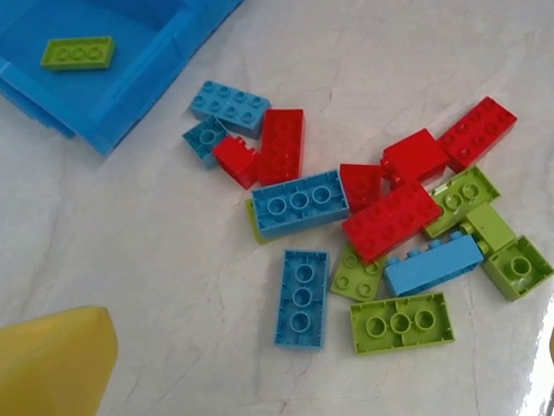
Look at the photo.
[request] What's the spacing between the jaw tips and the lime green brick at pixel [66, 54]? Reply in plain English.
[reply] 42.9 cm away.
[request] How far is the green lego at pixel [388, 325] beyond where the jaws currently end, along the gripper axis? Reply in plain English.
[reply] 14.4 cm from the fingertips.
[request] Relative to the hand, does the blue lego at pixel [414, 274] fall on the left or right? Reply in plain English.
[reply] My answer: right.
[request] Measured only along the gripper's pointing direction, how far away from the fingertips is the blue brick at pixel [302, 301]? Reply in plain English.
[reply] Around 15.7 cm forward.
[request] How far apart sideways are the gripper tips and the green lego at pixel [388, 325], and in what direction? Reply in plain English.
[reply] Approximately 3.9 cm to the right.
